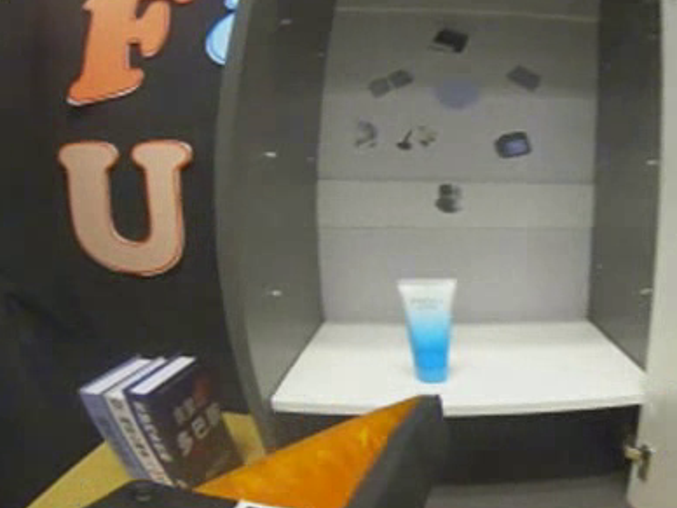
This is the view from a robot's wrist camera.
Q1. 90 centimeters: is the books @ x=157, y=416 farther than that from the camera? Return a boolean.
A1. false

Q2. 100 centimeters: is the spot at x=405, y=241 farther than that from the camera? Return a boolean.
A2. false

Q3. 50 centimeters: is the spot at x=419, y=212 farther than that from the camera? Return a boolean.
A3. true

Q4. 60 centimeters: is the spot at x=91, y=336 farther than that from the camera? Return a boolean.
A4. true

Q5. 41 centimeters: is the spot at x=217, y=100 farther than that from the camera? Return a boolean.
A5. true

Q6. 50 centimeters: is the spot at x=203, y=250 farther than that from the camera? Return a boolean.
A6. true

